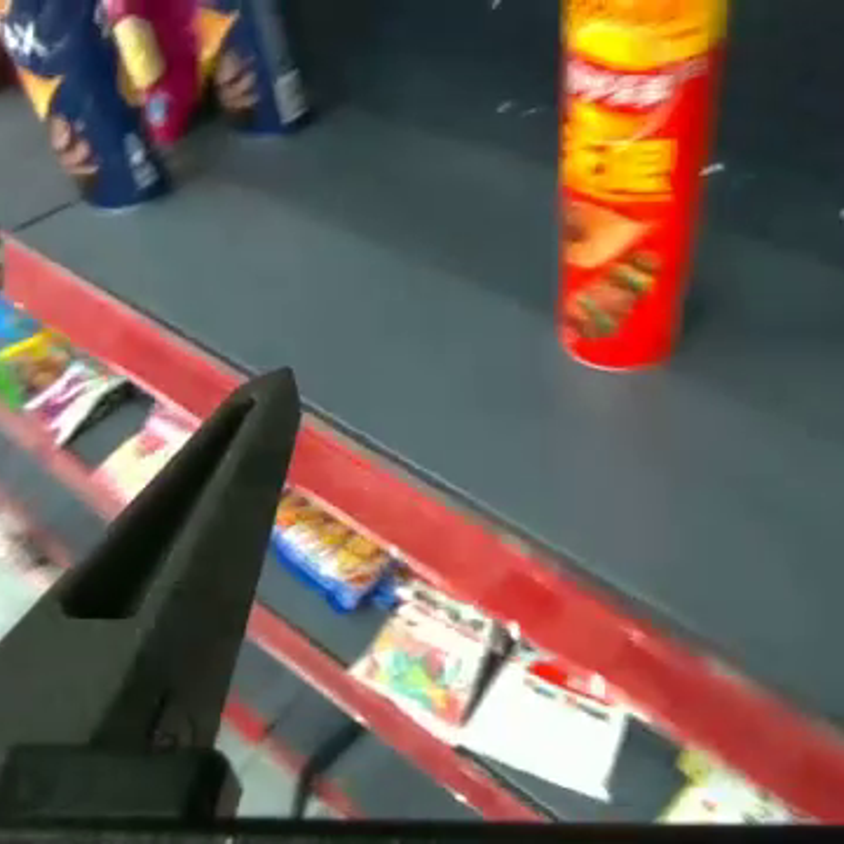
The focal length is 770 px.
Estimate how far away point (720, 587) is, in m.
0.33
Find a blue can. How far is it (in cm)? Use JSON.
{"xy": [85, 141], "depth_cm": 51.8}
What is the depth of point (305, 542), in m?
0.81
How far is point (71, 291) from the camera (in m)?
0.50
